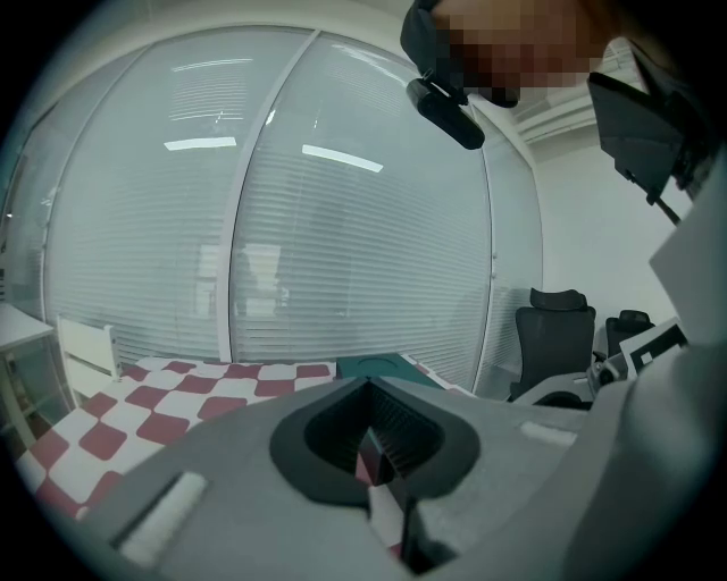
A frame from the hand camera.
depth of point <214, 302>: 348 mm.
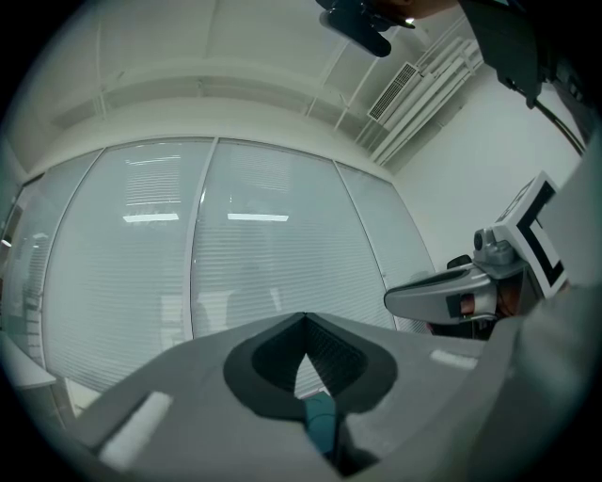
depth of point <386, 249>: 953 mm.
